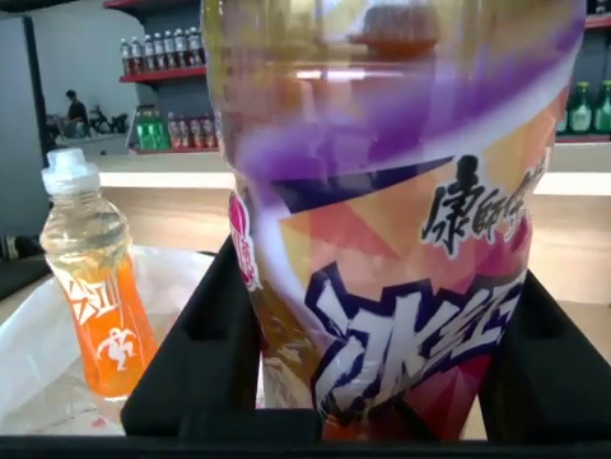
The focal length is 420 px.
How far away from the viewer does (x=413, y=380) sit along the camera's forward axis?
7.9cm

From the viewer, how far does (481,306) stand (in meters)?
0.074

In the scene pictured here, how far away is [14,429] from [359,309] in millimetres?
416

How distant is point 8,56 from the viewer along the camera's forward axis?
1.796ft

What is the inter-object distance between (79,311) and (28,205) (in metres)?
0.314

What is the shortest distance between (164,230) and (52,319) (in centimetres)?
31.3

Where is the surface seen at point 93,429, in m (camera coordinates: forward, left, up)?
(0.364, 0.179, -0.169)

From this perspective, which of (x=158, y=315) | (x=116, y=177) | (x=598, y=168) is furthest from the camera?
(x=116, y=177)

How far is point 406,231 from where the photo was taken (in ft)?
0.211

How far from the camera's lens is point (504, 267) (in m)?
0.072

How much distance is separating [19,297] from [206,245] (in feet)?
0.922

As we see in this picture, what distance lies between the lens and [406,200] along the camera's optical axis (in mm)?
62

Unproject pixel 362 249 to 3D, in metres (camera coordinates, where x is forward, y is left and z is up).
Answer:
(0.066, -0.009, -0.003)

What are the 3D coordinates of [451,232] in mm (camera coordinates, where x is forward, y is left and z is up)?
(65, -23, -1)

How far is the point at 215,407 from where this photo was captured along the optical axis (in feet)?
0.217

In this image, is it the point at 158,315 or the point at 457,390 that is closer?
the point at 457,390

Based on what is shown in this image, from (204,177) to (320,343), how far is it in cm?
43.5

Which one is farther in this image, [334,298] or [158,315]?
[158,315]

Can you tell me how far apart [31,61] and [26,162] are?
0.417 feet

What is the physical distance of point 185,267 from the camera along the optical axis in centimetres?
46.0

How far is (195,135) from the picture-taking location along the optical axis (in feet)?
6.566

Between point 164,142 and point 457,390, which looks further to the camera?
point 164,142

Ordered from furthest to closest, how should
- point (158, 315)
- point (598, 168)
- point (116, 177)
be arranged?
point (116, 177) → point (158, 315) → point (598, 168)
